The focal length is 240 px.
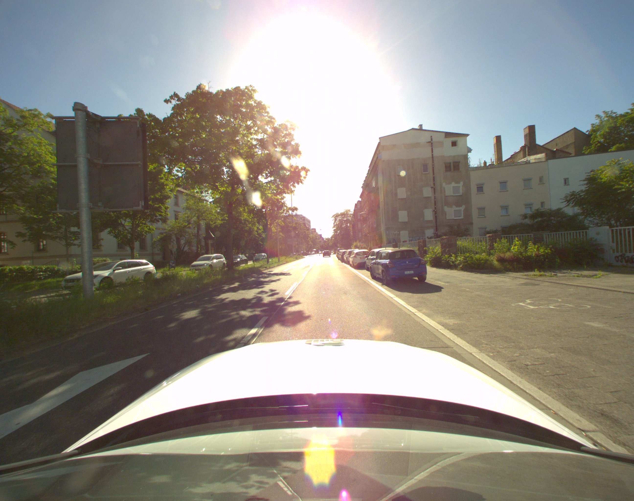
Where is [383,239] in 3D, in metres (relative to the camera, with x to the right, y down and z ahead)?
(10.24, -1.62, 39.41)

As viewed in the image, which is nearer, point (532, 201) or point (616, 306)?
point (616, 306)

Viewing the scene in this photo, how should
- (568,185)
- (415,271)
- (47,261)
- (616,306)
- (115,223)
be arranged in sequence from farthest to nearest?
(568,185) > (47,261) > (115,223) > (415,271) > (616,306)

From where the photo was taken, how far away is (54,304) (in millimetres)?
4832

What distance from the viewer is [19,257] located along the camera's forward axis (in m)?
25.7

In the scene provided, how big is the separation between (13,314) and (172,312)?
255cm

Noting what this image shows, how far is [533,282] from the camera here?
305 inches

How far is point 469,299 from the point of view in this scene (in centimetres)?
634

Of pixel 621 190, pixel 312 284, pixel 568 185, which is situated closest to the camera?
pixel 312 284

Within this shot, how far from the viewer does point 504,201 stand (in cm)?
3551

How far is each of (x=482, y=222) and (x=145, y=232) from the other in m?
44.6

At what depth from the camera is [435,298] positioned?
6709mm

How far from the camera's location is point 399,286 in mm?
9208

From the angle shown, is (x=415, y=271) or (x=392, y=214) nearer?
(x=415, y=271)

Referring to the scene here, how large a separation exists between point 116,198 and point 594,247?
18.8m

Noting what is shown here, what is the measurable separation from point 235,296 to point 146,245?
118ft

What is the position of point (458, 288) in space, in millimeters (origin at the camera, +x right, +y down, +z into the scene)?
(4553, 1275, 7886)

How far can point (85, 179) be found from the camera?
6.48m

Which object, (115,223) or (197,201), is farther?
(197,201)

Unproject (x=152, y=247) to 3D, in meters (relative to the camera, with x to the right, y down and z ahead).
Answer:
(-25.90, -0.17, 36.28)

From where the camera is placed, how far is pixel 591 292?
6.04 metres

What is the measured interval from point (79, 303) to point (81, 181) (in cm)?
396

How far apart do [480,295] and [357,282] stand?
512 cm
